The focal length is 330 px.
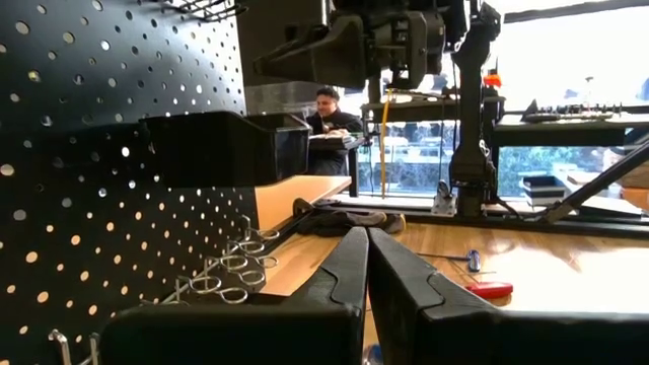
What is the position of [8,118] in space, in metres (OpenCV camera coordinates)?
(-0.173, -0.037, 0.177)

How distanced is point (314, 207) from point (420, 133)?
2.812 meters

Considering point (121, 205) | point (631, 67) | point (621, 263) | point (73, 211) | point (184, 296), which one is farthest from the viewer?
point (631, 67)

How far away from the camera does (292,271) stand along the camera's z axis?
56.4 centimetres

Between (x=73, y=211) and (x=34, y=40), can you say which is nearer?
(x=34, y=40)

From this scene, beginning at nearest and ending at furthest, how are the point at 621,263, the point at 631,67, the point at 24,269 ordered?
the point at 24,269, the point at 621,263, the point at 631,67

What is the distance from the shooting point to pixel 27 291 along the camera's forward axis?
18.7cm

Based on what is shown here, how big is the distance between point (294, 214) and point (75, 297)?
2.128 ft

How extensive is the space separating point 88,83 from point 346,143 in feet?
6.591

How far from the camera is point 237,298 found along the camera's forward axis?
14.71 inches

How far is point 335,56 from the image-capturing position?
27.5cm

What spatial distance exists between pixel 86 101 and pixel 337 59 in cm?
18.6

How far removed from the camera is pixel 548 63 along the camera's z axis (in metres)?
3.186

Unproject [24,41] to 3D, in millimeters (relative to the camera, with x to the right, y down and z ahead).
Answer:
(-171, -82, 184)

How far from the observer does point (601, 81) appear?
3017 millimetres

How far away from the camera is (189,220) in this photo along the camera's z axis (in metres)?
0.320

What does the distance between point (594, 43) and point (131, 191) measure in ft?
13.208

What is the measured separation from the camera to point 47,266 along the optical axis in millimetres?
196

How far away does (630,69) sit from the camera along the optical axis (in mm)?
2910

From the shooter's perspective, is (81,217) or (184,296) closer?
(81,217)

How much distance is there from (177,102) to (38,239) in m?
0.158

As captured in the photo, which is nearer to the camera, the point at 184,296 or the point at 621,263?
the point at 184,296

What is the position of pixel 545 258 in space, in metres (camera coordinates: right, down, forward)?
(0.380, 0.126, 0.567)
